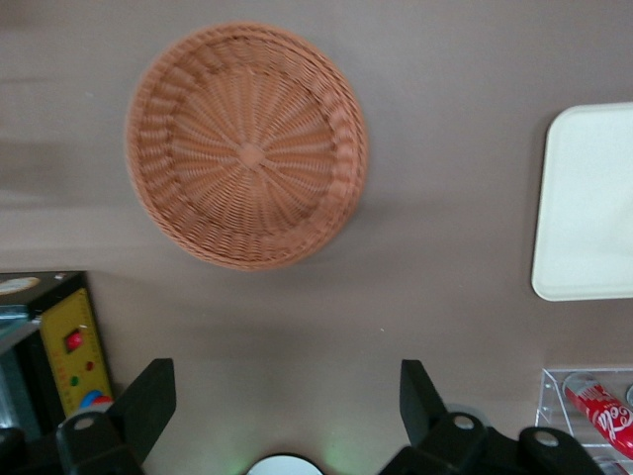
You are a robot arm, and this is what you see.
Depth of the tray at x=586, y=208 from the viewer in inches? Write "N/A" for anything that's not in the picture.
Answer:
20 inches
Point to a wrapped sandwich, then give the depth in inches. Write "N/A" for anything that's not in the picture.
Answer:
N/A
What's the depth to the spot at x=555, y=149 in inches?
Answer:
19 inches
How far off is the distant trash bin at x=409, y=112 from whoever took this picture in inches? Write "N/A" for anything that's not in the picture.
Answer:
N/A
